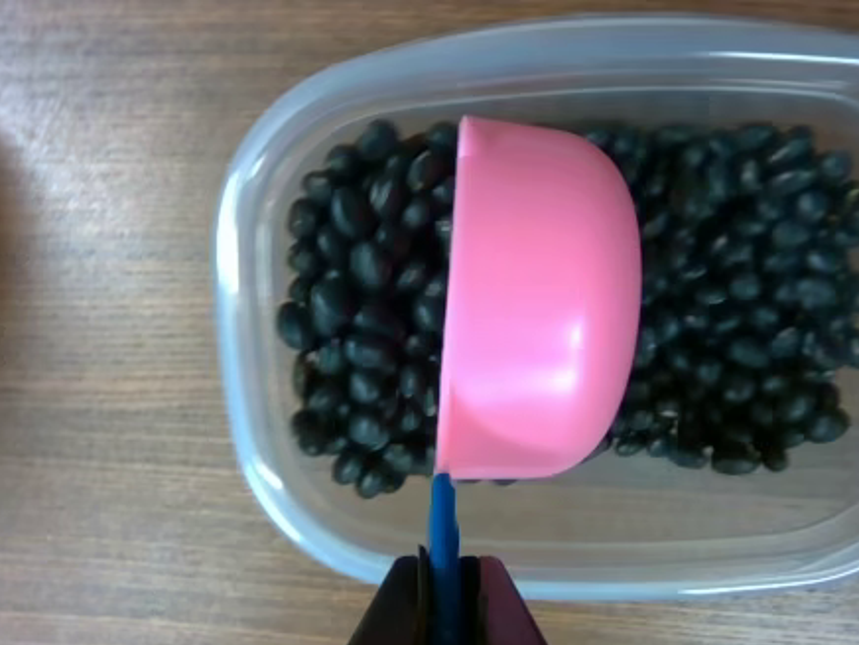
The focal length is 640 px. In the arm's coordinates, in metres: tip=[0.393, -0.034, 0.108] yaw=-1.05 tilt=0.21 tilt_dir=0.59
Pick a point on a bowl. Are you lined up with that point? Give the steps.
Bowl: pixel (635, 529)
Where the gripper would land: (458, 382)
Gap right in the image ~ 0.061 m
Gap up in the image ~ -0.052 m
Image right, in the arm's axes = (cos(yaw), sin(yaw)) = (cos(-1.05), sin(-1.05)) = (0.498, -0.867)
Image up, in the arm's axes = (-sin(yaw), cos(yaw)) = (0.867, 0.498)
Move = gap right * image right + gap up * image up = 0.061 * (0.498, -0.867) + (-0.052) * (0.867, 0.498) = (-0.015, -0.079) m
Goal = tip + move = (0.393, -0.034) + (-0.015, -0.079) = (0.378, -0.113) m
Distance to move = sqrt((-0.015)**2 + (-0.079)**2) = 0.080 m
Lined up (within 0.02 m)? 0.080 >= 0.02, so no
